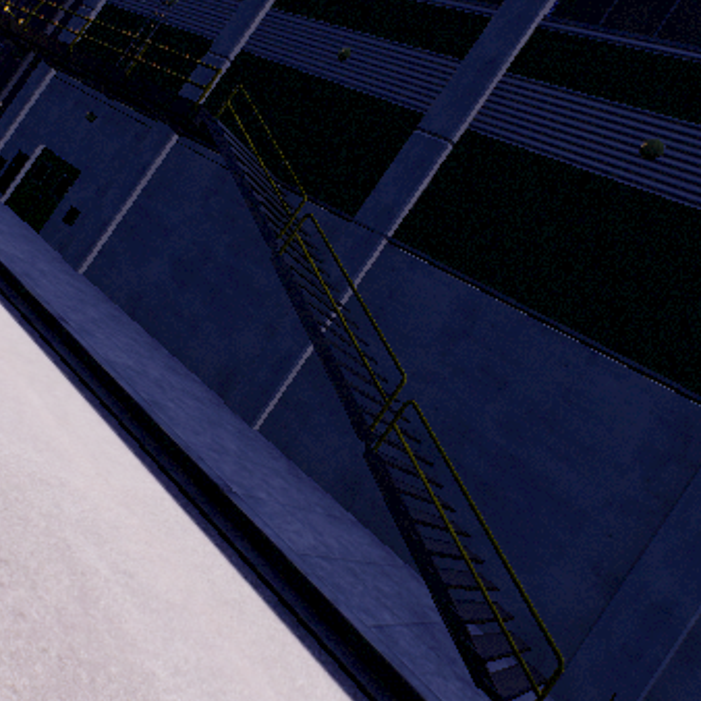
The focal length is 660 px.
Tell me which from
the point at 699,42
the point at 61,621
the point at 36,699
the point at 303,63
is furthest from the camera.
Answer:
the point at 303,63

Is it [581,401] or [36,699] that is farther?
[581,401]

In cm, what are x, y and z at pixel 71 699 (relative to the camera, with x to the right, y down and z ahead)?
(-172, 212, 408)

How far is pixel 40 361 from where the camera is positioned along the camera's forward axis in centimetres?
959

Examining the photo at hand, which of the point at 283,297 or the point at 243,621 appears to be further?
the point at 283,297

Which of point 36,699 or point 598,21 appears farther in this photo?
point 598,21

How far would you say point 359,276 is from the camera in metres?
14.2

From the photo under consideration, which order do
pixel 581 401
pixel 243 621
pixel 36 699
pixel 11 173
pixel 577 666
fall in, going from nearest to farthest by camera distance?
1. pixel 36 699
2. pixel 243 621
3. pixel 577 666
4. pixel 581 401
5. pixel 11 173

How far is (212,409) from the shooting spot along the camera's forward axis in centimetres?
1317

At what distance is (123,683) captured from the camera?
14.9 feet

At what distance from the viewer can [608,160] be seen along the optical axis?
12.7 metres

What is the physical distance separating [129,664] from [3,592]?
1.02 metres

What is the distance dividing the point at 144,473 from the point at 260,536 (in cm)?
165

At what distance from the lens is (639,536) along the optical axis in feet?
35.1

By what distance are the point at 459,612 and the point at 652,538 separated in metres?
3.49

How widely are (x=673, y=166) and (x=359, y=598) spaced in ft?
30.3

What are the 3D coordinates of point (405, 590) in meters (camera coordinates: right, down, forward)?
(0.78, 3.58, 10.42)

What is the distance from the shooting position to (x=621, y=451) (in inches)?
439

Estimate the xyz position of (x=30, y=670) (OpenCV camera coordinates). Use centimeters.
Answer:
(-197, 194, 405)

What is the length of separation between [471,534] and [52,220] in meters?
15.6

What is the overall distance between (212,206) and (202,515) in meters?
10.5

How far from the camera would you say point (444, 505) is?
11.5 m

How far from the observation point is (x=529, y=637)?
1093 centimetres
